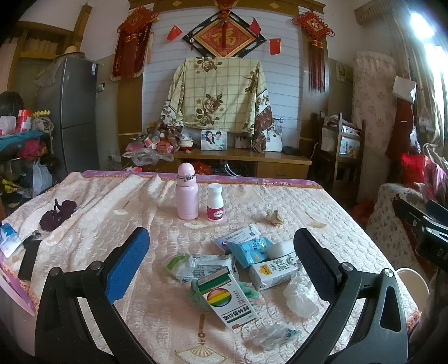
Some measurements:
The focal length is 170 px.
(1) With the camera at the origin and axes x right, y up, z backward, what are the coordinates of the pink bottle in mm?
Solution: (-94, -26, -478)
